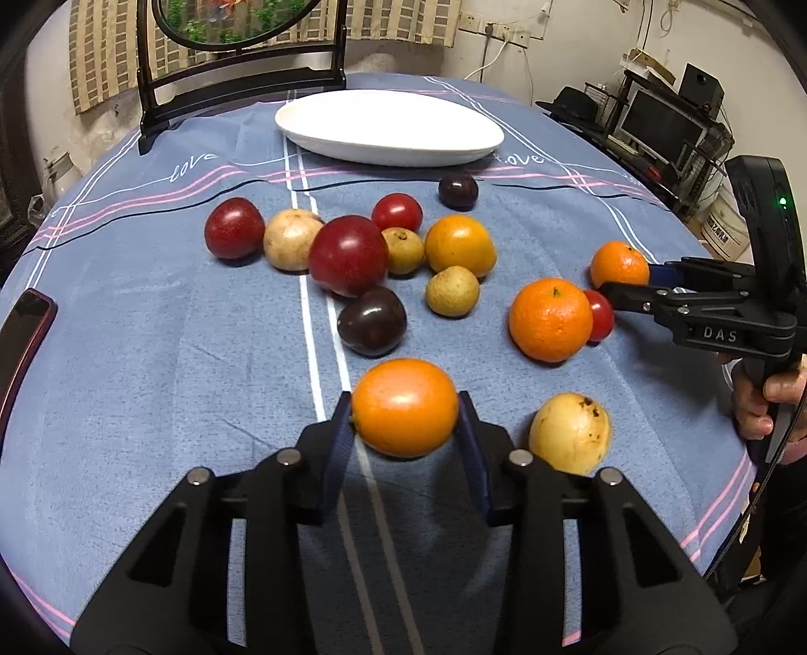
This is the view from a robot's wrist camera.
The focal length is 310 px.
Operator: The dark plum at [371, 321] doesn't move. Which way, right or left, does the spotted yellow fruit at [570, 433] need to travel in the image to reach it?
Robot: left
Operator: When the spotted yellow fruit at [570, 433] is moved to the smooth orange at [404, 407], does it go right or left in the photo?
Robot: left
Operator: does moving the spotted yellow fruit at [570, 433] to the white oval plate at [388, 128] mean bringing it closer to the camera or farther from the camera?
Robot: farther
